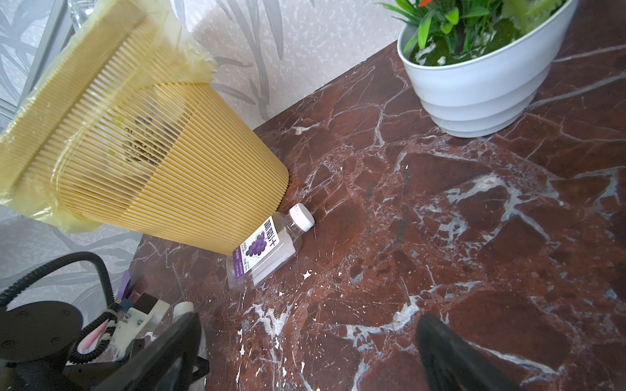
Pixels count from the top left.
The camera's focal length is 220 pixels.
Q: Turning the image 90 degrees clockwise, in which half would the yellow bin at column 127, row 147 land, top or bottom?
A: top
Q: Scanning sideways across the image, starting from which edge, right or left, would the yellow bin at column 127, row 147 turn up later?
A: right
